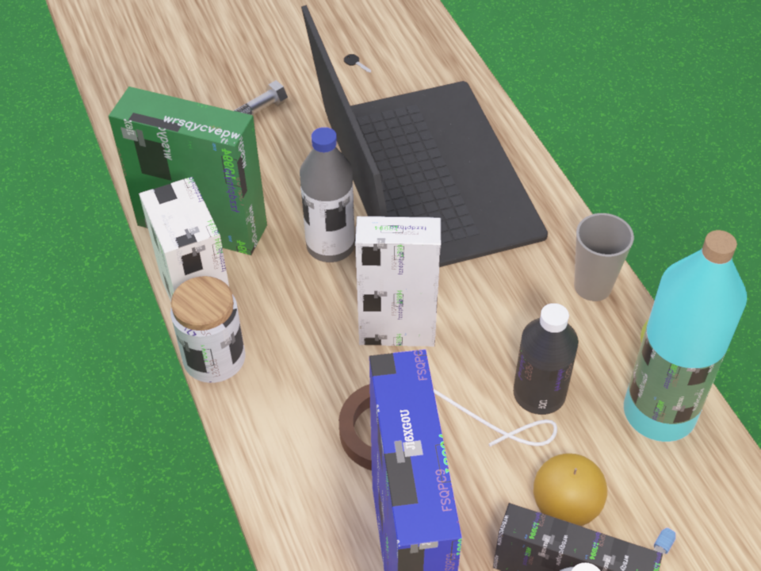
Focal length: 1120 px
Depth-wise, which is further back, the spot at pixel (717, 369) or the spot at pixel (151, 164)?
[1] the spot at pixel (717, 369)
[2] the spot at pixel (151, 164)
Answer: 2
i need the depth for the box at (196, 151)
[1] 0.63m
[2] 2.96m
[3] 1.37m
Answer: 3
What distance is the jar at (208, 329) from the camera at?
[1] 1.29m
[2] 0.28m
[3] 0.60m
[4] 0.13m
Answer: 1
